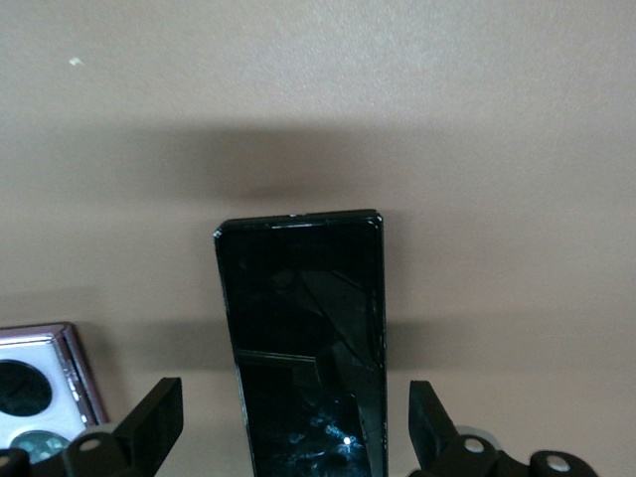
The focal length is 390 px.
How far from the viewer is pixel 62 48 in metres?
0.141

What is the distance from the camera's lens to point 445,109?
5.99 inches

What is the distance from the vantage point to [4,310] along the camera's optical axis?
17.8cm

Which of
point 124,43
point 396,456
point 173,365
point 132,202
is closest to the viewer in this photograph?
point 124,43

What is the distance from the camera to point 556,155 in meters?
0.159

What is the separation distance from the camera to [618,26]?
5.65 inches

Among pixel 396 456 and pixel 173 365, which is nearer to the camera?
pixel 173 365

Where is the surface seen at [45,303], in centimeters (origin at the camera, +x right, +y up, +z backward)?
(-12.8, -2.8, -17.7)

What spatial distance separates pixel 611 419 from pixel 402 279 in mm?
147

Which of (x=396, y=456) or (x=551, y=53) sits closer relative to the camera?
(x=551, y=53)

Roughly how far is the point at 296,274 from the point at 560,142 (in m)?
0.122

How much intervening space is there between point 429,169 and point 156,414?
137 mm

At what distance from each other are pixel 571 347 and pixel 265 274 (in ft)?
0.514

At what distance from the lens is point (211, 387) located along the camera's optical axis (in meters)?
0.194

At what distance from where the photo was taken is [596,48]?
14.6 centimetres

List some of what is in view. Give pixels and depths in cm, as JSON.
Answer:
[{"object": "lavender-white phone", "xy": [40, 383], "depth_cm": 17.5}, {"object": "slim black phone", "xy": [303, 328], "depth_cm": 16.9}]

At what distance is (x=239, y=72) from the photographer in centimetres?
14.6

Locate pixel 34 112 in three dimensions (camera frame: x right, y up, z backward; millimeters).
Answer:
(-112, 51, -149)
